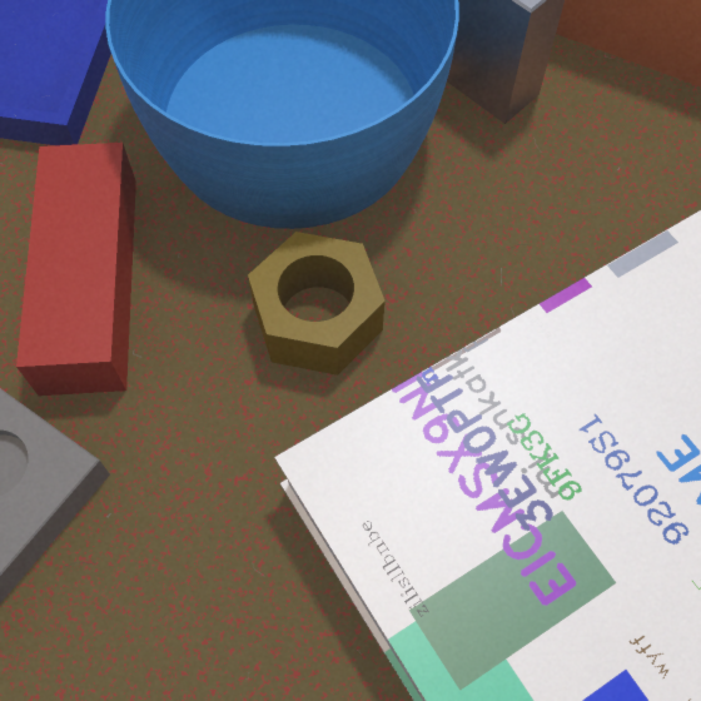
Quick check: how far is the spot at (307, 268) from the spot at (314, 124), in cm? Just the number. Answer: 6.9
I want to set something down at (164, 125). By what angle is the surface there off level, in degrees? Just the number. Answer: 88
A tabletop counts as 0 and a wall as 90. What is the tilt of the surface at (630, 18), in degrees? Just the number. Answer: 90
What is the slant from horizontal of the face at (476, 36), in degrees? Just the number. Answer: 90
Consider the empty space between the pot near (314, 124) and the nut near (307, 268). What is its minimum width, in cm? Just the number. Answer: 0.9
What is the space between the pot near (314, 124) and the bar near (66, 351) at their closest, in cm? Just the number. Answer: 0.9
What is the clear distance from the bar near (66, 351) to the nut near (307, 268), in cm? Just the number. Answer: 4.2
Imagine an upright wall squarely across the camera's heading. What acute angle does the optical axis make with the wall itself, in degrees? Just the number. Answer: 26
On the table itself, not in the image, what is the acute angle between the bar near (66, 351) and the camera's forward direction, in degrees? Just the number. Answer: 4
